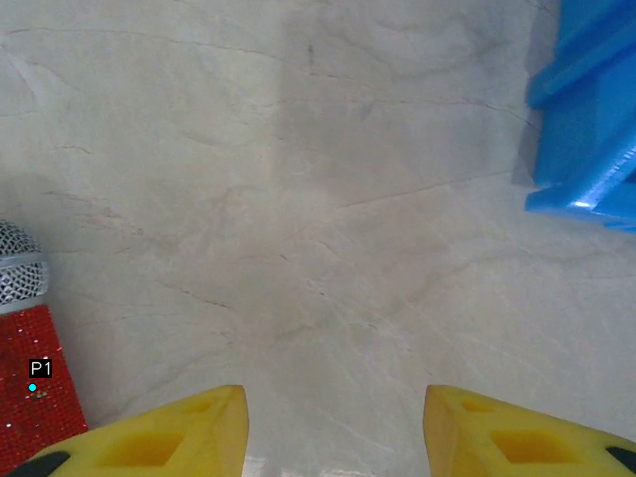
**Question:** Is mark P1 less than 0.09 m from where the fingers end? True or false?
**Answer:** false

